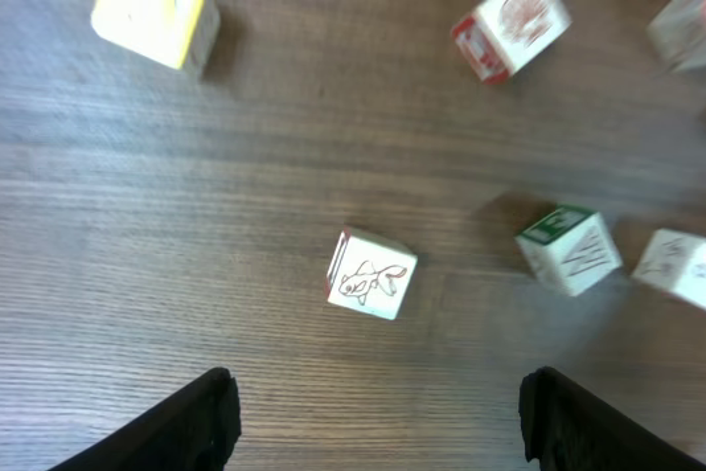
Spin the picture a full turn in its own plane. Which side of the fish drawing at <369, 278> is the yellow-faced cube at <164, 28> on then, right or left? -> left
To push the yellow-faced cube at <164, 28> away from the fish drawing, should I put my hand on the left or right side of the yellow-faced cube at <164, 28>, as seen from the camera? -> right
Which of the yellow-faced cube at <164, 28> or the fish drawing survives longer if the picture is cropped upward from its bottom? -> the yellow-faced cube
